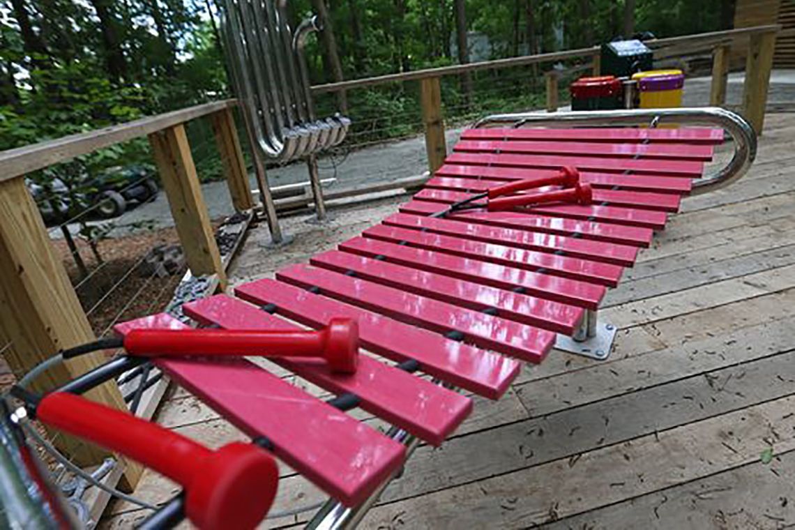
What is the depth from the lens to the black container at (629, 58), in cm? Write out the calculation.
Edge pixels: (600, 58), (653, 58)
Real span parallel to the image plane ≈ 35.2 cm
Span in the image = 653 - 600 = 53 px
Focal length ≈ 470 px
Depth = focal length * real span / span in the image = 470 * 35.2 / 53 = 312.2 cm
